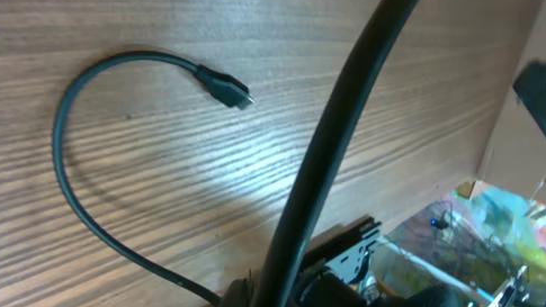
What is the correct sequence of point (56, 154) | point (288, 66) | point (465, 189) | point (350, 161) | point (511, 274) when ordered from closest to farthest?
point (56, 154) → point (288, 66) → point (350, 161) → point (465, 189) → point (511, 274)

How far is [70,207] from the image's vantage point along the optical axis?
234mm

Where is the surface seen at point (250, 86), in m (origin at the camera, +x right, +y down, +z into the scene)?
(-0.018, -0.054, 0.297)

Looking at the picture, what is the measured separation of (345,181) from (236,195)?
0.547 ft

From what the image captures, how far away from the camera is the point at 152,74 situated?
23.9 cm

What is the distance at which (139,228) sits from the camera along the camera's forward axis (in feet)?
0.909

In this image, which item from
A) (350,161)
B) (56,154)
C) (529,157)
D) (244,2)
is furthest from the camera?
(529,157)

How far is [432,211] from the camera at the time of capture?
2513 mm

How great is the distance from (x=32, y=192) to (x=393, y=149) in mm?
419

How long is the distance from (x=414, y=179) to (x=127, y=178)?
18.37 inches

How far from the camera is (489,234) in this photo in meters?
2.244

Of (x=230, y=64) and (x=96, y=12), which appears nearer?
(x=96, y=12)

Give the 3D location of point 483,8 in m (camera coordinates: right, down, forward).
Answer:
(0.286, -0.197, 0.511)

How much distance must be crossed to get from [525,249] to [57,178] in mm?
2498

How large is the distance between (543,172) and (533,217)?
1.658 meters

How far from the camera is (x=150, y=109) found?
0.248 m

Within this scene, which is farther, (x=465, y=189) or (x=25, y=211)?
(x=465, y=189)

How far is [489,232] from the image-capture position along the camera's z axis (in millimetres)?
2243

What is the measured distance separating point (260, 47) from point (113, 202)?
161mm

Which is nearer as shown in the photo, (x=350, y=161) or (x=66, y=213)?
(x=66, y=213)

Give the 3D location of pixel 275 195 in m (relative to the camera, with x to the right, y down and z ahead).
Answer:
(0.002, 0.043, 0.370)

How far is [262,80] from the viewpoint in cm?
30.4

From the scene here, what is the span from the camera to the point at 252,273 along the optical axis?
38.9 cm
